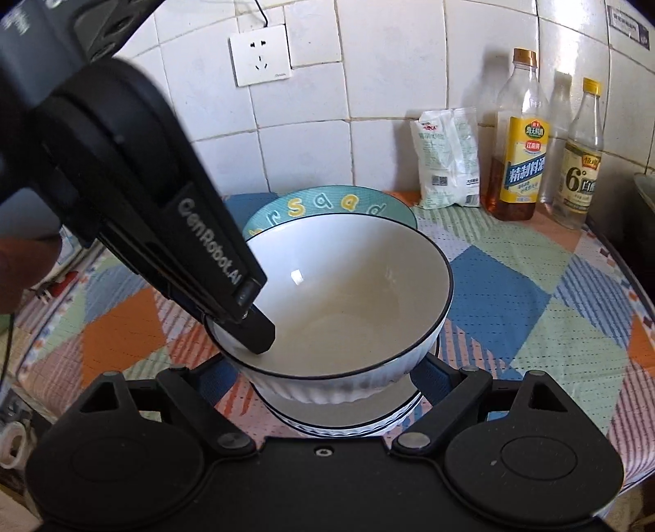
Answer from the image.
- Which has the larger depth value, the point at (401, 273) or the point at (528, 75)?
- the point at (528, 75)
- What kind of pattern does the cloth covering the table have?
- It has a colourful patchwork pattern of triangles, some with stripes or dots.
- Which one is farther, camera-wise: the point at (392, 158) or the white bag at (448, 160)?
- the point at (392, 158)
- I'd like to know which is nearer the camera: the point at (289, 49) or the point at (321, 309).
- the point at (321, 309)
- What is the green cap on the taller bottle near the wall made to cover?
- The taller bottle's cap isn't green; it is a brownish-orange cap covering the bottle's mouth.
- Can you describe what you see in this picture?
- Your black gripper is at a stack of bowls on a patchwork-patterned tablecloth, with two bottles and a white bag near a tiled wall behind.
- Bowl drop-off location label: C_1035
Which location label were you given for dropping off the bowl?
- The drop-off location label is C_1035.
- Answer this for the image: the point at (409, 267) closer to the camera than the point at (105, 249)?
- yes
